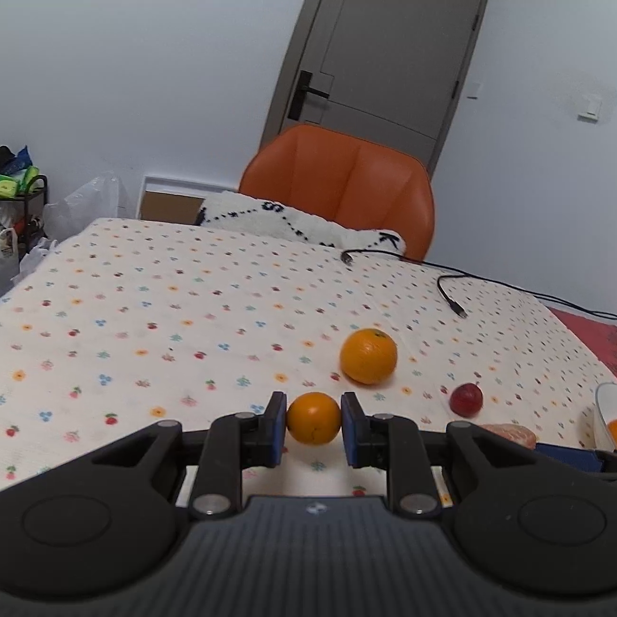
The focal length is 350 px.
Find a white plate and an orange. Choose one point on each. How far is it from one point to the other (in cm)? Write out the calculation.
White plate: pixel (615, 401), depth: about 26.1 cm
Orange: pixel (370, 352), depth: about 22.5 cm
Offset across the image: about 28.5 cm
Depth offset = 26.1 - 22.5 = 3.6 cm
Distance = sqrt(offset across the image^2 + depth offset^2) = sqrt(28.5^2 + 3.6^2) = 28.7 cm
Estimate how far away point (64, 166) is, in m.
1.22
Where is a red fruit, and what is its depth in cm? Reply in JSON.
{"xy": [465, 401], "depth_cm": 23.0}
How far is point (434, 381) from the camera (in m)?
0.26
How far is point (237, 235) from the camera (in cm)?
41.3
